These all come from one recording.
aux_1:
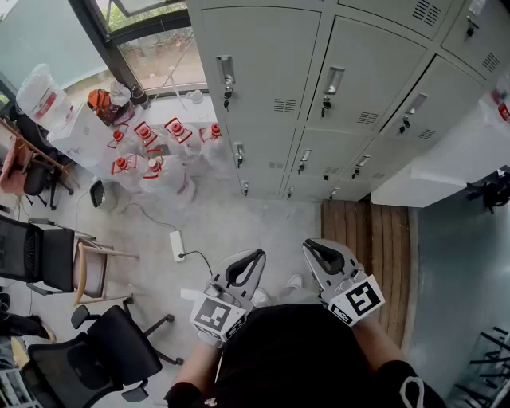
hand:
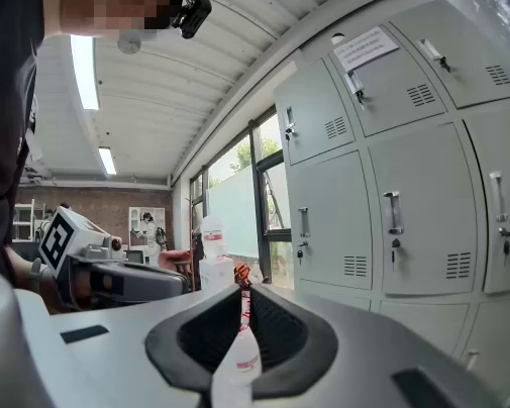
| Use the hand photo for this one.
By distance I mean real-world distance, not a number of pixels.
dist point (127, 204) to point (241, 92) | 3.98 m |
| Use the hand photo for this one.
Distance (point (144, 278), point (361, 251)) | 0.51 m |
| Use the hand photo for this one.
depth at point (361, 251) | 0.39 m |
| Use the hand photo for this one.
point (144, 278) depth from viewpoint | 0.11 m |
